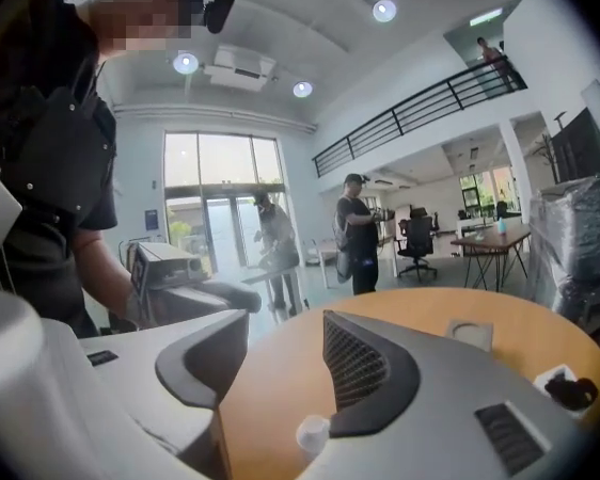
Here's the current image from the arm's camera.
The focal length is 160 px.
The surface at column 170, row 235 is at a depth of 413 cm.
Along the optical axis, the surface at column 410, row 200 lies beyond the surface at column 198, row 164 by 364 cm.
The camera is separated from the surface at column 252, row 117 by 514 cm.
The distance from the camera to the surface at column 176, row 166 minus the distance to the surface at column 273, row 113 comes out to -139 cm.
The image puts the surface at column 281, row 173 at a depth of 650 cm.
